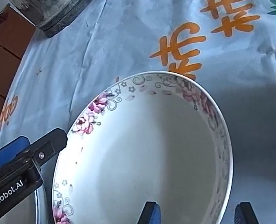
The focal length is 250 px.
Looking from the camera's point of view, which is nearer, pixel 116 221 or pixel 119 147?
pixel 116 221

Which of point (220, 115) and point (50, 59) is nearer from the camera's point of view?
point (220, 115)

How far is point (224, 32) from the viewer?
23.0 centimetres

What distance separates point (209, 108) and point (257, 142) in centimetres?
4.3

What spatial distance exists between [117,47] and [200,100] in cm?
18.3

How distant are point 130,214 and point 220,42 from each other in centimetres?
17.9

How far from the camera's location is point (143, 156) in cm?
21.8

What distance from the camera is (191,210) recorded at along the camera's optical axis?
0.545ft

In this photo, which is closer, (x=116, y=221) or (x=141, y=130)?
(x=116, y=221)

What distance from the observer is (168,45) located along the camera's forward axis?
0.265m

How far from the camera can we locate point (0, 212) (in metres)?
0.131

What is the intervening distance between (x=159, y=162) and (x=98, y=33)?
25.4cm

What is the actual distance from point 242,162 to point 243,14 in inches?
6.06

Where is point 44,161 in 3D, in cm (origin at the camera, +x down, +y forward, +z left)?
(3.8, 19.5, 7.9)

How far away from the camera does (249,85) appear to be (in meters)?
0.188

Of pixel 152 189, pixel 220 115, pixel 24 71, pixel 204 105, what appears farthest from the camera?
pixel 24 71

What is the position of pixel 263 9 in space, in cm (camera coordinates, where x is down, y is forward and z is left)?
(-10.8, 21.5, -11.9)

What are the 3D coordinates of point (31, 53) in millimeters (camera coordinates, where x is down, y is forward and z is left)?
(-143, 555, 261)

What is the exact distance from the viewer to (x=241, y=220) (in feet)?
0.307

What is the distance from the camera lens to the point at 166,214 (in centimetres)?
18.0

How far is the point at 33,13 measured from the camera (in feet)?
1.567

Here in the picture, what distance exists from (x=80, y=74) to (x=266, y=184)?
28.5 cm

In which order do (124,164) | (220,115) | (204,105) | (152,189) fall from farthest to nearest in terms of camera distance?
1. (124,164)
2. (152,189)
3. (204,105)
4. (220,115)
